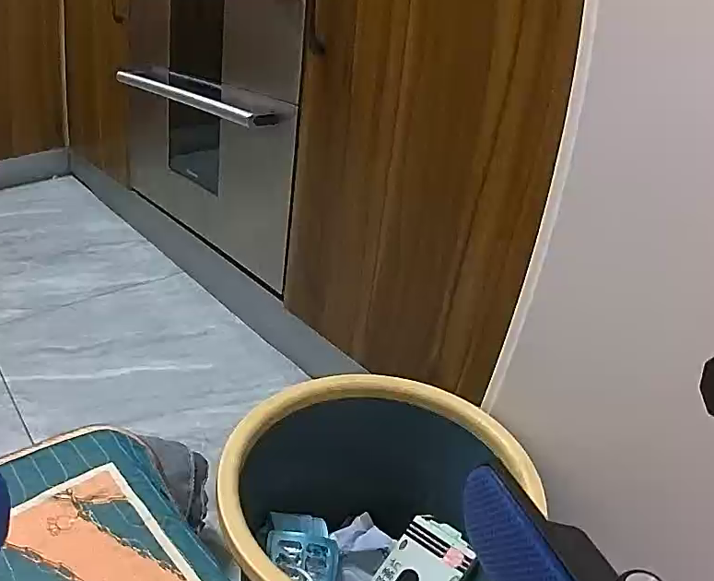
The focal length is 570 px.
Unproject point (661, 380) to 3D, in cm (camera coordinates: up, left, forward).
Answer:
(-6.4, -23.8, 38.9)

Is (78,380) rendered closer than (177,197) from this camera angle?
Yes

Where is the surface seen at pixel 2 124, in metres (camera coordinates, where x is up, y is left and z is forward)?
(0.497, 0.989, 1.348)

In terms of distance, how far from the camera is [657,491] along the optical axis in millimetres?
402

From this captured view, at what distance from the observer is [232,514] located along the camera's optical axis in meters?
0.36

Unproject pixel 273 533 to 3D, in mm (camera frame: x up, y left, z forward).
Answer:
(-222, 70, 483)

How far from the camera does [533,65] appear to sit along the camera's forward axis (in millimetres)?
507

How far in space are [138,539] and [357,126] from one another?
53.7 cm

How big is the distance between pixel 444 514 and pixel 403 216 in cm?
34.4

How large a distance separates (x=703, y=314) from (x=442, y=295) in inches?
13.78

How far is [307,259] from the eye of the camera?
2.759ft

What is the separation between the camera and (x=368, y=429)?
1.725 ft

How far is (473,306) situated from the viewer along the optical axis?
64.1 cm

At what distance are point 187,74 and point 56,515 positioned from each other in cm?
82.0

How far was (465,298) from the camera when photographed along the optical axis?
2.122 ft

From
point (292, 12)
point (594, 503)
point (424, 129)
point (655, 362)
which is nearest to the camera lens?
point (655, 362)

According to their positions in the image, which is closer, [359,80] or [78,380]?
[359,80]

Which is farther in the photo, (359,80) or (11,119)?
(11,119)

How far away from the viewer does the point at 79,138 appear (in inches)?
56.62

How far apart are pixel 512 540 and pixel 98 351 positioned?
3.026ft

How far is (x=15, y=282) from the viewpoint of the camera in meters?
1.02

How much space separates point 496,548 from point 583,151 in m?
0.36

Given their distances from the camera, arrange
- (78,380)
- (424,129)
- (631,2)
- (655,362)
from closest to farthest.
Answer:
(631,2) < (655,362) < (424,129) < (78,380)
